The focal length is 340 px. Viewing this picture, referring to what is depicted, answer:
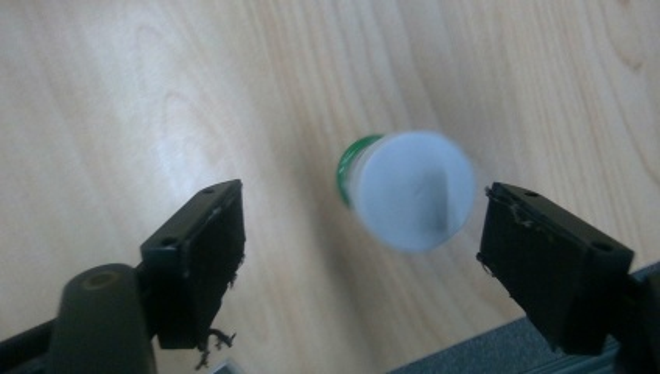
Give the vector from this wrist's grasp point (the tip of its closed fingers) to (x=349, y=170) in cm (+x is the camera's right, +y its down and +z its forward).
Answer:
(0.0, -1.3, 3.2)

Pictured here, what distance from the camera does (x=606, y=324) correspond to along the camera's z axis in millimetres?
68

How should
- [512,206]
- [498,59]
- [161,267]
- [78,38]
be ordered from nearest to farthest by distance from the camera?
[161,267] → [512,206] → [78,38] → [498,59]

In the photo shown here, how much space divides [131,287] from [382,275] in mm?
130

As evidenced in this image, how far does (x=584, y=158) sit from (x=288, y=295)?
0.169 m

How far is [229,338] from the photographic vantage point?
0.165 meters

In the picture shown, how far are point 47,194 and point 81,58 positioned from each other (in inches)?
2.40

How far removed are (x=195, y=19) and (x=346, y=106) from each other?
0.250ft

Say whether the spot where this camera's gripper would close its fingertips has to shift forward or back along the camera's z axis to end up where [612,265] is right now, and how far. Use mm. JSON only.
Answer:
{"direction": "back", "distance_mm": 48}

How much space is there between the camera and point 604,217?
183mm

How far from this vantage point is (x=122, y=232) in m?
0.153

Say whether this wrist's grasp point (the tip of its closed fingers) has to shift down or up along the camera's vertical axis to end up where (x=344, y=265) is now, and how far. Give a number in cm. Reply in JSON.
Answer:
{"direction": "down", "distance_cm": 3.3}

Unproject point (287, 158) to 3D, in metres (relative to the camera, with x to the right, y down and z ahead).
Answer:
(-0.020, -0.013, 0.158)

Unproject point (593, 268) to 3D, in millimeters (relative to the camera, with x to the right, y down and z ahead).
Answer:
(51, 16, 64)

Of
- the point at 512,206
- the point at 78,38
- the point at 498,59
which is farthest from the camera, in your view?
the point at 498,59

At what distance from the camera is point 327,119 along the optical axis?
158 millimetres

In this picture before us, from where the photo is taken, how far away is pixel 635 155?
180 mm

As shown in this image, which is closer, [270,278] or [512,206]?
[512,206]

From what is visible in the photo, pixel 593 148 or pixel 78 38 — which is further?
pixel 593 148

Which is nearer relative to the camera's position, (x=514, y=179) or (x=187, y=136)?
(x=187, y=136)

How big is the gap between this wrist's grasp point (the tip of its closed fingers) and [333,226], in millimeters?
54

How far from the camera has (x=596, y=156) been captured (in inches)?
7.00

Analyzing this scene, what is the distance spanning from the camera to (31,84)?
14.2 cm

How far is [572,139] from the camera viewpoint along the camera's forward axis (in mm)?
175

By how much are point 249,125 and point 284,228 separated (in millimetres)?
51

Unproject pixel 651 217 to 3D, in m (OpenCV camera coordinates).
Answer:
(0.179, 0.017, 0.187)

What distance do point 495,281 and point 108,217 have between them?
0.636 ft
